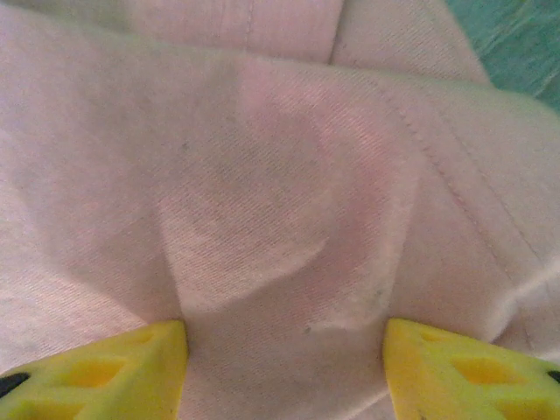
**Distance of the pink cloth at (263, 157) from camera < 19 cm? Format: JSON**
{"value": true}

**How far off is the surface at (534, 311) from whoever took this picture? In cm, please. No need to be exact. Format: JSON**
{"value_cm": 9}

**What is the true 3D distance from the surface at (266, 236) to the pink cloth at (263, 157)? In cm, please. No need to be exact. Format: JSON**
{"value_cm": 2}

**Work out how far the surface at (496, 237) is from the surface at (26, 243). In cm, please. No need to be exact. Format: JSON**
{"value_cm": 13}

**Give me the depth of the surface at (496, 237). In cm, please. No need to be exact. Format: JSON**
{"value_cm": 9}

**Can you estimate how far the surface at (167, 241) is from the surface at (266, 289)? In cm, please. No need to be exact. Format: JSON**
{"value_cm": 3}

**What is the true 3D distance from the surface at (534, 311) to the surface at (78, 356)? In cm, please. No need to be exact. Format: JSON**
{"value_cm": 11}

